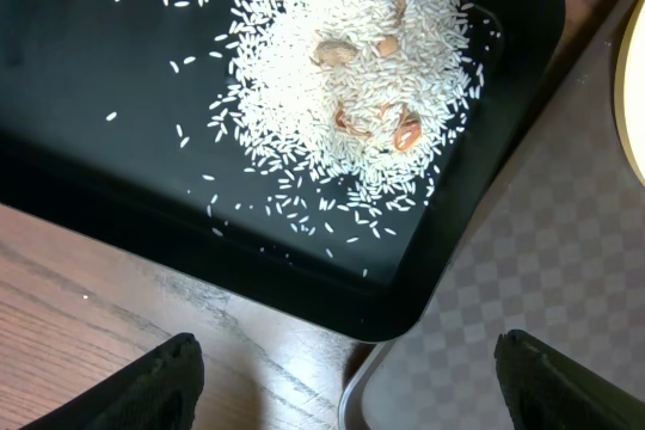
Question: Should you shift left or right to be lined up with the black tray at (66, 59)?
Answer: left

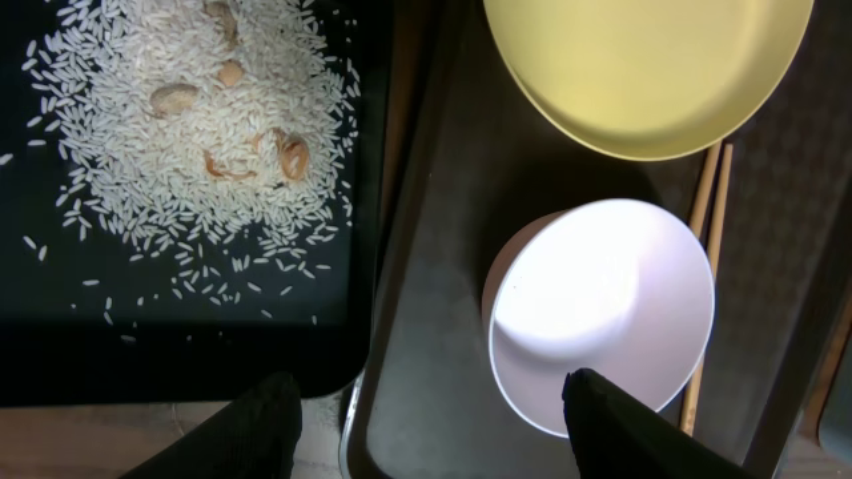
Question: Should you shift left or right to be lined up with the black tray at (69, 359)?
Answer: left

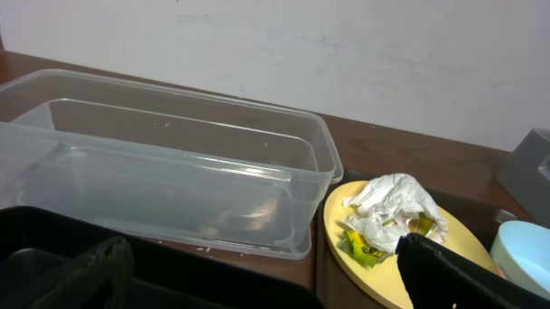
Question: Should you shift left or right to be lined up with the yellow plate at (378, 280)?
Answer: right

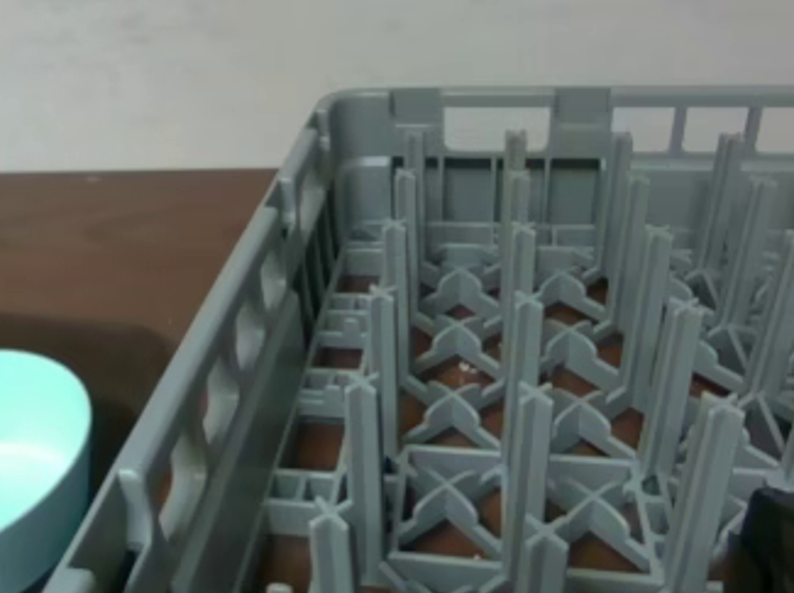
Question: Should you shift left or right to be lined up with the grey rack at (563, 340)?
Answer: right

